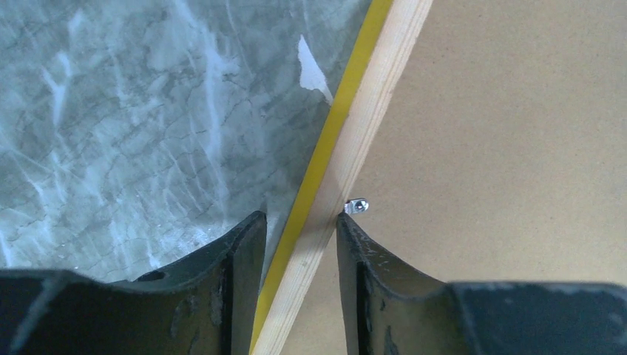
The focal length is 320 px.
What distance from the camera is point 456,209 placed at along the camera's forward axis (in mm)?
170

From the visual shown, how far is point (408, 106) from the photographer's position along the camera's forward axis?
0.142m

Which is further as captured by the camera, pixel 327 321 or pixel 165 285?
pixel 327 321

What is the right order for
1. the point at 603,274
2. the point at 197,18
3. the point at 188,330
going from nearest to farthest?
the point at 188,330 → the point at 197,18 → the point at 603,274

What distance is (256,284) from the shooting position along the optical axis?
12.3cm

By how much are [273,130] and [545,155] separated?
146 millimetres

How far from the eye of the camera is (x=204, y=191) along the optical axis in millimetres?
142

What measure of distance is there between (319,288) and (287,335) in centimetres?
3.4

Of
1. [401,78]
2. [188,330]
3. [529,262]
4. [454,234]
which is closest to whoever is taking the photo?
[188,330]

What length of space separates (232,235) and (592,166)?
0.204 meters

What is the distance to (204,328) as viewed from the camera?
0.214 ft

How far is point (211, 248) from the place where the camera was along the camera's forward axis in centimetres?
9.7

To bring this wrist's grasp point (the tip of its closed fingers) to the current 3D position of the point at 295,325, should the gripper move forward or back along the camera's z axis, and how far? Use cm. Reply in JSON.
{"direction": "forward", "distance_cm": 2.4}

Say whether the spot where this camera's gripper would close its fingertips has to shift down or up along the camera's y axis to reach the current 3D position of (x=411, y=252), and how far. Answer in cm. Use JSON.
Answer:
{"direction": "down", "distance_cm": 2.2}

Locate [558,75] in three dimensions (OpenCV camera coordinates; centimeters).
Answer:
(11.9, -5.1, 15.3)

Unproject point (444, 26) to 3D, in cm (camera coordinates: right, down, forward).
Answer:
(5.5, -6.4, 13.2)

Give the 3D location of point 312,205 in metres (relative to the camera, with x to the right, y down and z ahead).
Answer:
(0.000, 0.011, 0.142)

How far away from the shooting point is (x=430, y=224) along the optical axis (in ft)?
0.556

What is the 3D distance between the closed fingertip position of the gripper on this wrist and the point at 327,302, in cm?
5.7

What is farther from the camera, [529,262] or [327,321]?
[529,262]

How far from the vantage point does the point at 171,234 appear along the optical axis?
5.73 inches

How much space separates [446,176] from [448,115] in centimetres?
3.1

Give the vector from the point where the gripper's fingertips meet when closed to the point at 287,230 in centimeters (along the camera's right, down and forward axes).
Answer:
(-0.6, 0.7, 0.2)

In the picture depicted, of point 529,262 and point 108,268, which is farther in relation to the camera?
point 529,262

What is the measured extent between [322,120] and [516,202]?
0.403 ft

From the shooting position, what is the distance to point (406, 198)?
16.0 centimetres
